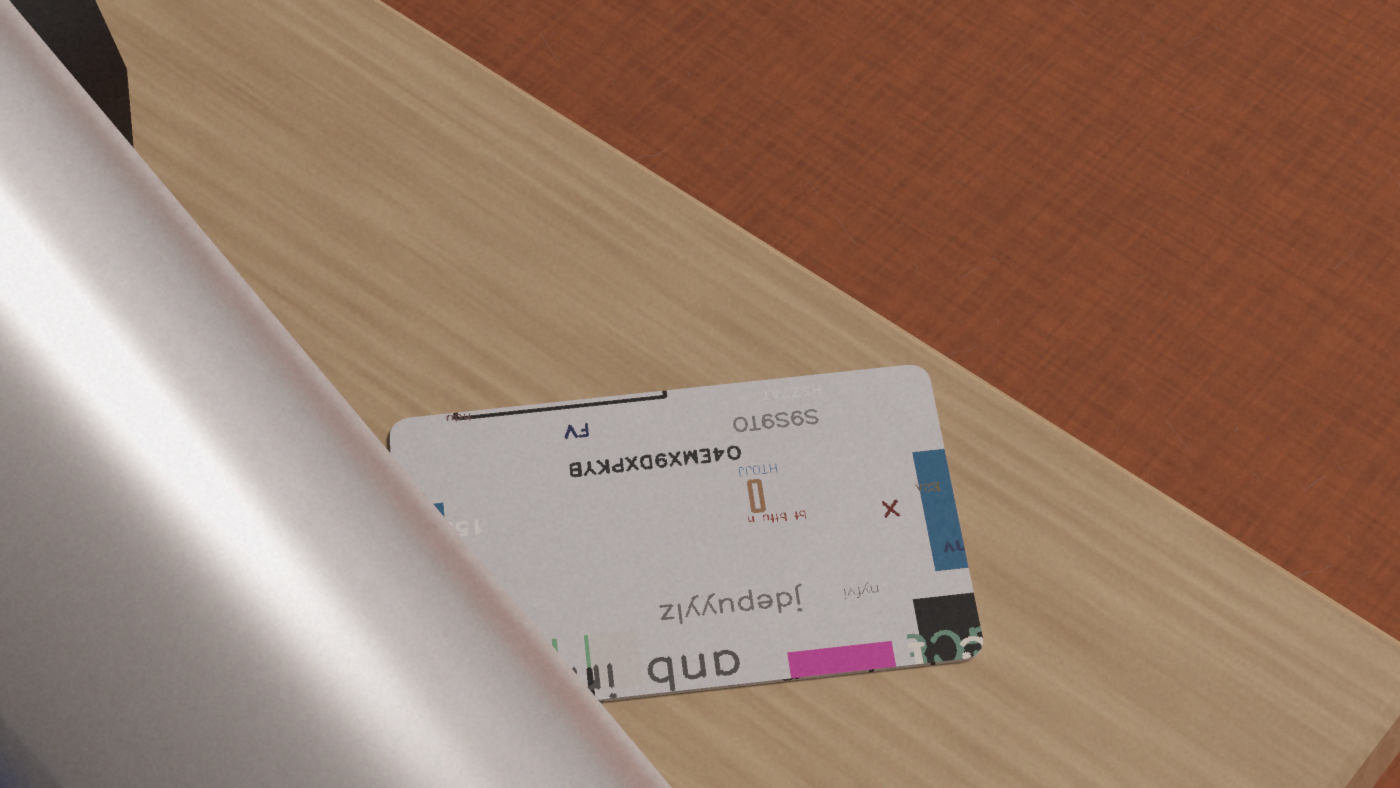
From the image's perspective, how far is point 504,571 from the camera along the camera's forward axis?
1.310 feet

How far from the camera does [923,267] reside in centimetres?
151.9

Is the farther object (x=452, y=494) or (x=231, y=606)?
(x=452, y=494)

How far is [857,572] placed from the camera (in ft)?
1.305

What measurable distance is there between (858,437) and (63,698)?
0.838 feet

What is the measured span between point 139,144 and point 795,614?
14.6 cm

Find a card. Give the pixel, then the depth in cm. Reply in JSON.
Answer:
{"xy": [715, 528], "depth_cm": 40.3}

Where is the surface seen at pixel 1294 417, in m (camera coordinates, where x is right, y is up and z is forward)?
(0.328, -0.013, 1.454)

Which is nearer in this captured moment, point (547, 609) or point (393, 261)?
point (547, 609)

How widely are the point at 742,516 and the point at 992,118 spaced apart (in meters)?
1.206

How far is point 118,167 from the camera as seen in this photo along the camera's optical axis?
18.0cm

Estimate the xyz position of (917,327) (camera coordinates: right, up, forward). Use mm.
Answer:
(124, 38, 1495)

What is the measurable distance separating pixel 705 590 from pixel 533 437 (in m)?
0.039

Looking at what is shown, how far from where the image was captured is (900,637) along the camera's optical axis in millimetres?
391

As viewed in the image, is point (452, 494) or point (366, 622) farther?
point (452, 494)

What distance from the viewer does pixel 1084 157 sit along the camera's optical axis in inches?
61.59

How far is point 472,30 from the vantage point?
163.4 centimetres

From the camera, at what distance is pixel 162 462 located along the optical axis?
0.552 feet
